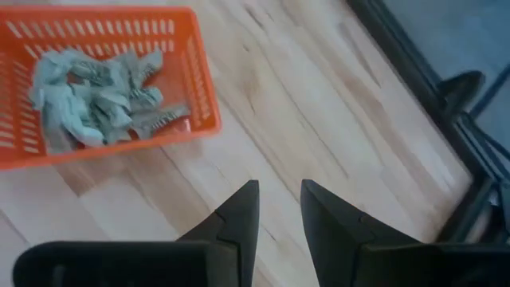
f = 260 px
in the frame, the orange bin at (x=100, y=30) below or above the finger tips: above
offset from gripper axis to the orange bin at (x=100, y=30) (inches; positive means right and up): [-5.5, 2.8]
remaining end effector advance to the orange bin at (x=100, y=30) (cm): 13.6
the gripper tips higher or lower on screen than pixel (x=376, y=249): higher
